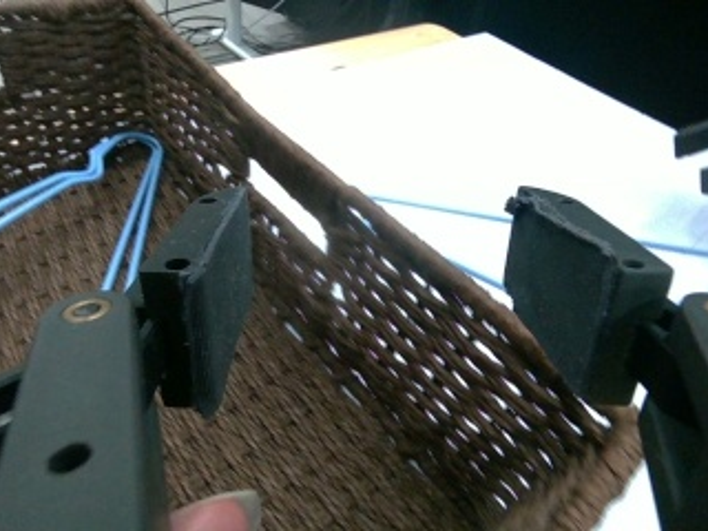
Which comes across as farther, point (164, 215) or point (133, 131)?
point (133, 131)

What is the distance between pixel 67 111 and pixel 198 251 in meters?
0.331

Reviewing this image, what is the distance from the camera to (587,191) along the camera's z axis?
45.5 centimetres

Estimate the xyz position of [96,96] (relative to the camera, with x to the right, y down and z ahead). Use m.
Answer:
(-0.187, -0.123, 0.344)

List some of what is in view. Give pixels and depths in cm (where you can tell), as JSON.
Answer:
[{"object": "hangers", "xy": [147, 202]}, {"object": "basket wall", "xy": [401, 321], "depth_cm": 21.7}]

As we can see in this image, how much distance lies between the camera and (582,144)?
0.516m

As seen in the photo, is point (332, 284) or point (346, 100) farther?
point (346, 100)

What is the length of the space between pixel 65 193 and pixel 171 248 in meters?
0.316

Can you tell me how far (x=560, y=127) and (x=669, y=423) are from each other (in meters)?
0.525

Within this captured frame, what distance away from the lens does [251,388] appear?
26.3cm

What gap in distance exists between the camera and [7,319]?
26.7 cm

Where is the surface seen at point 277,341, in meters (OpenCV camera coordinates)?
(-0.045, 0.045, 0.285)

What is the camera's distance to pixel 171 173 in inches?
14.70

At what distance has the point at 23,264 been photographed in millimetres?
293

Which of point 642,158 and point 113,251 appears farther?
point 642,158

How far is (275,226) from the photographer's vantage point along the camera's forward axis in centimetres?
27.7

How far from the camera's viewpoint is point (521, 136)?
50.9 centimetres

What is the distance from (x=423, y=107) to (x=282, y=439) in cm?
39.4
